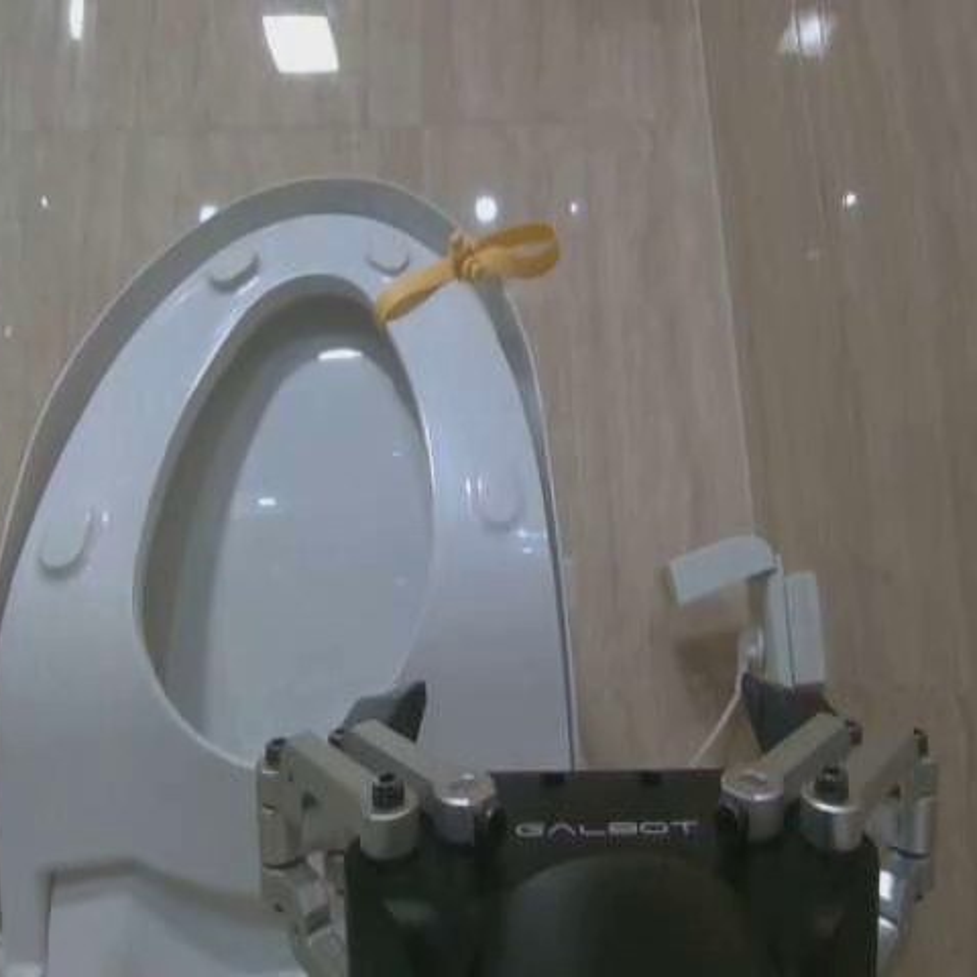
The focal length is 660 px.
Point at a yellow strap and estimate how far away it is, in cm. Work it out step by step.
Pixel: (518, 253)
Edges: (385, 290), (554, 236)
Apparent size = √((554 − 385)² + (290 − 236)²) = 177 px
Physical size ≈ 14.2 cm
Depth = focal length × physical size / apparent size = 660 × 14.2 / 177 = 52.9 cm
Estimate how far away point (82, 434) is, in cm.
47.4
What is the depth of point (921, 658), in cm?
49.2
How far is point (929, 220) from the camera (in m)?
0.470
